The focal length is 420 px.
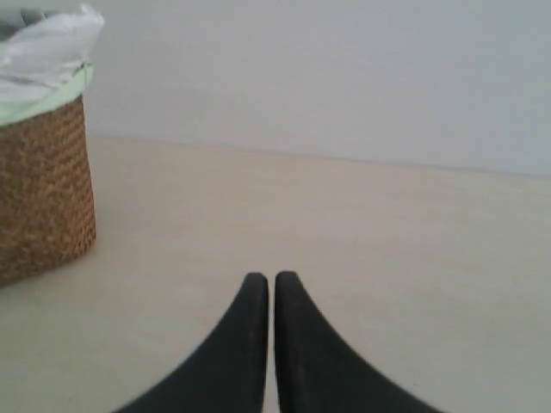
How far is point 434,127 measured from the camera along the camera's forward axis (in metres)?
0.638

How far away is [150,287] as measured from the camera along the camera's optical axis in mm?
422

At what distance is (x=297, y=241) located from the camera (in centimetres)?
49.4

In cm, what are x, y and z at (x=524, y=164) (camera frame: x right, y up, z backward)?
(37.4, 3.5, -63.8)

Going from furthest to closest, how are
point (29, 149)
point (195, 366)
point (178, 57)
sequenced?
point (178, 57), point (29, 149), point (195, 366)

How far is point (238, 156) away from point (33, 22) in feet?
1.142

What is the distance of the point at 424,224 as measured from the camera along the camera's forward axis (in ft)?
1.741

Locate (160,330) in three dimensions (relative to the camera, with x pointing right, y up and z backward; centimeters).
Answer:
(-9.9, -12.5, -37.3)

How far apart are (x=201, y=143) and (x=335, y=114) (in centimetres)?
23.7

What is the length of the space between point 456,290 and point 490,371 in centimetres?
9.5

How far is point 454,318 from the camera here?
0.391 m

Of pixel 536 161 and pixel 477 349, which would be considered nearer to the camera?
pixel 477 349

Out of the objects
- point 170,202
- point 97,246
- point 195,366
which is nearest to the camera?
point 195,366

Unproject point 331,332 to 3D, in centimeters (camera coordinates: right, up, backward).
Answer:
(1.2, -2.9, -8.5)

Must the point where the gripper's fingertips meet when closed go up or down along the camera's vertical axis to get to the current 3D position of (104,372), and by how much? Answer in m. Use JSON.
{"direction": "down", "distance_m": 0.113}

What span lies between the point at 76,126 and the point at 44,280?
16.0cm

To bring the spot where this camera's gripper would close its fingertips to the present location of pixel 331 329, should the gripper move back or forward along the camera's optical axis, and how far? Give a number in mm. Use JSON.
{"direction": "back", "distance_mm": 34}

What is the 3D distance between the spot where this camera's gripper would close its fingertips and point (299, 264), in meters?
0.341

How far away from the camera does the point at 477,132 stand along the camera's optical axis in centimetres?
62.8

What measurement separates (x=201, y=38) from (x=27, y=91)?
0.364 metres

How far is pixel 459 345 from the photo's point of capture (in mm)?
364

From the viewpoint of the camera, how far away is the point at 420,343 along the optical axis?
36.6 centimetres

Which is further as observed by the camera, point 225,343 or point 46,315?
point 46,315

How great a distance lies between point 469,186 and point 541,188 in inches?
3.93

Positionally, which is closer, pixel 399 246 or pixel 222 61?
pixel 399 246

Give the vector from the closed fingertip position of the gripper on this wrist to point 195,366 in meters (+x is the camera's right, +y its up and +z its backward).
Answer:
(-0.013, 0.002, 0.047)

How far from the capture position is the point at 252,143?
0.714 meters
